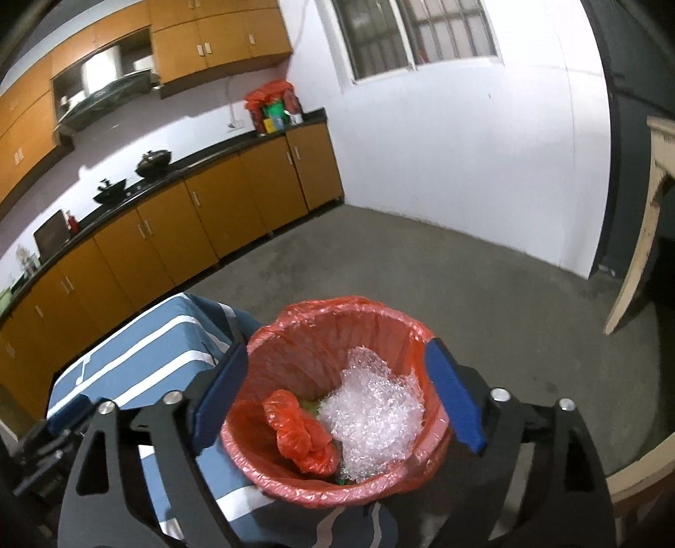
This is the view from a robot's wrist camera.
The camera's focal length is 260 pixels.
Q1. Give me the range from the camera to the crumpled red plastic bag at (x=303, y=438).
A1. approximately 26cm

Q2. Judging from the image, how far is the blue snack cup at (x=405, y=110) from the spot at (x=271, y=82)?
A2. I'd need a view that shows the blue snack cup, and this one doesn't.

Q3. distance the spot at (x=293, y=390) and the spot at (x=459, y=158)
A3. approximately 129cm

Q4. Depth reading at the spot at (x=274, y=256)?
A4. approximately 167cm

